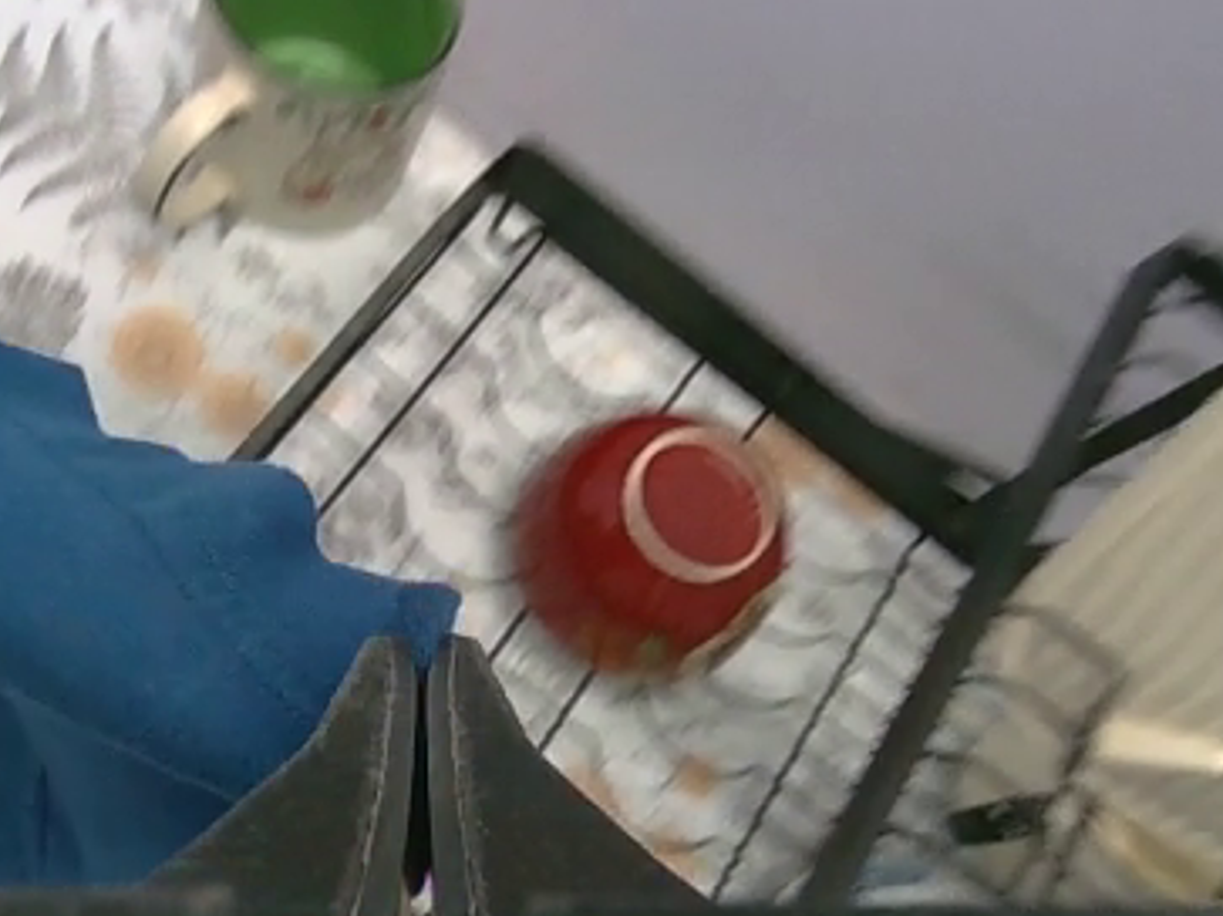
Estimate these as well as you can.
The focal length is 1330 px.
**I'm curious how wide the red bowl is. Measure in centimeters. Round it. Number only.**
11

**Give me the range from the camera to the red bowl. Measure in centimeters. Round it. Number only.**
49

